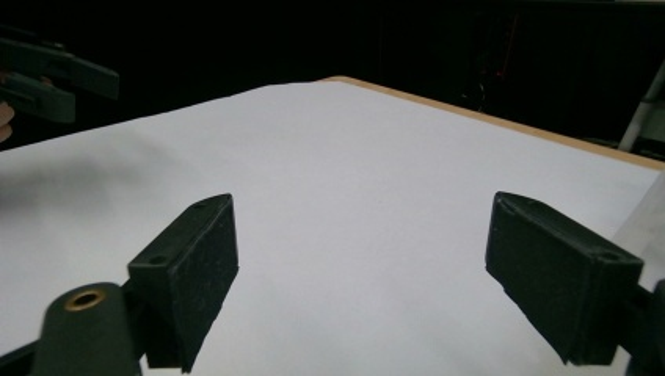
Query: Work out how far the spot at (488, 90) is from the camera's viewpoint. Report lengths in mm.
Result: Approximately 1841 millimeters
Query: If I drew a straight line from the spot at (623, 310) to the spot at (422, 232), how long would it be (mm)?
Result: Approximately 194 millimeters
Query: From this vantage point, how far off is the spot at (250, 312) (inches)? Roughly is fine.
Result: Approximately 8 inches
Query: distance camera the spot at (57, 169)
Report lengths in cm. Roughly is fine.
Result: Approximately 35 centimeters
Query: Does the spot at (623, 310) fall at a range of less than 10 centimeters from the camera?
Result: Yes
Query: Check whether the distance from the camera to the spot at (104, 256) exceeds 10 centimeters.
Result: Yes
